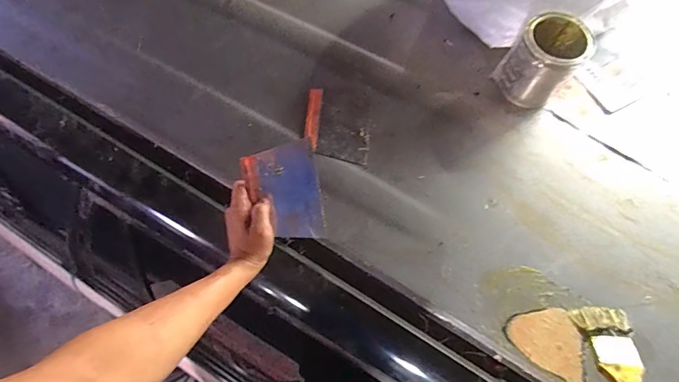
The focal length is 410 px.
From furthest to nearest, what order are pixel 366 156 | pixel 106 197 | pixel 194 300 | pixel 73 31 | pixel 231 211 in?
1. pixel 73 31
2. pixel 106 197
3. pixel 366 156
4. pixel 231 211
5. pixel 194 300

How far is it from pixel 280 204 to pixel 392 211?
0.552 feet

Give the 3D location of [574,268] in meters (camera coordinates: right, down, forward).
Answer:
(0.334, 0.110, 0.581)

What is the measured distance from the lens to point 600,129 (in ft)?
2.18

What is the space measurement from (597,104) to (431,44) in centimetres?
29.4

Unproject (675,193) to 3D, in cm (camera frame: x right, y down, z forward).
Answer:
(51.3, 0.4, 62.4)

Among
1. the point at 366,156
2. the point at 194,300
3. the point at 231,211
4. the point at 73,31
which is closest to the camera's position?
the point at 194,300

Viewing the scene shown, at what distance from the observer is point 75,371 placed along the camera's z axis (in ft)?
1.12

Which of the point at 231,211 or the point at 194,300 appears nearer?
the point at 194,300

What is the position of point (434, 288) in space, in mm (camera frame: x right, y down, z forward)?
(135, 139, 580)

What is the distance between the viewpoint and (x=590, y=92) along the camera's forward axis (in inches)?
26.83

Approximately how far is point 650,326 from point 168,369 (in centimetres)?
61.2

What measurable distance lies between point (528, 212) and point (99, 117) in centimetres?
73.6

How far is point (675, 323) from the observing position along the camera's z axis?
22.02 inches

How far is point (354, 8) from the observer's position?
743 millimetres

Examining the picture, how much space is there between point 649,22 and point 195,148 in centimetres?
82.4

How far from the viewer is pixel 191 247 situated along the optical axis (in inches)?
26.70

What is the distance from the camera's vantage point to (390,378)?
587 mm

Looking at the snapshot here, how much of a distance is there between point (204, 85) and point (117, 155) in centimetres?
18.6

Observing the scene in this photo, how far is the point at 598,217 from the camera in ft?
1.98

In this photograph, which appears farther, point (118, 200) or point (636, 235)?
point (118, 200)

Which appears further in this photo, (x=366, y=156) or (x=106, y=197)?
(x=106, y=197)

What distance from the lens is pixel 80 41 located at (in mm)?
794
